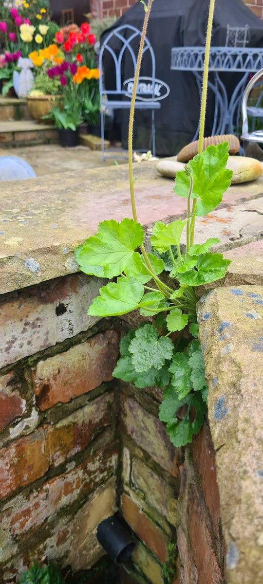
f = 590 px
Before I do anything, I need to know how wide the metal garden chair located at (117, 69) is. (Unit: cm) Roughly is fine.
About 37 cm.
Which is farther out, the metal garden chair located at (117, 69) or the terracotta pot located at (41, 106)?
Looks like the terracotta pot.
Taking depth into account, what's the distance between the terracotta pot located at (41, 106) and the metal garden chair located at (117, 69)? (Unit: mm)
Just about 978 mm.
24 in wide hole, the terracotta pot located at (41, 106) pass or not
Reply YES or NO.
YES.
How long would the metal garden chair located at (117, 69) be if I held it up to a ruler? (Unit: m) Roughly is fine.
Somewhere around 0.90 m.
